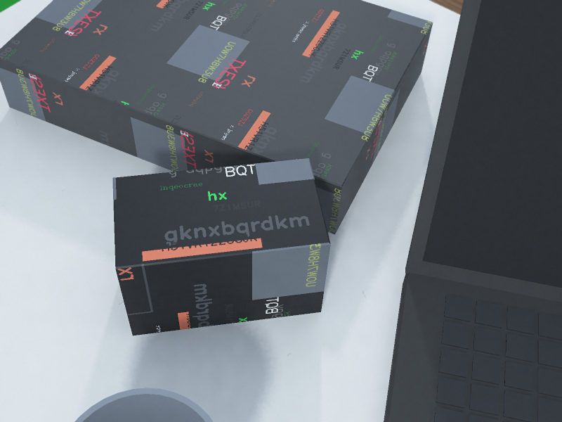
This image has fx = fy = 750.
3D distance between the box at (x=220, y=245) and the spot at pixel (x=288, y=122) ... 12.7 cm
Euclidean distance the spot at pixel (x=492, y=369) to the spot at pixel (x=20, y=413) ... 27.3 cm
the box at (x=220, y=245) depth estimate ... 41.2 cm
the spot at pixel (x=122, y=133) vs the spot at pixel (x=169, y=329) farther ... the spot at pixel (x=122, y=133)
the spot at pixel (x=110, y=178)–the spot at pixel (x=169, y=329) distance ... 13.3 cm
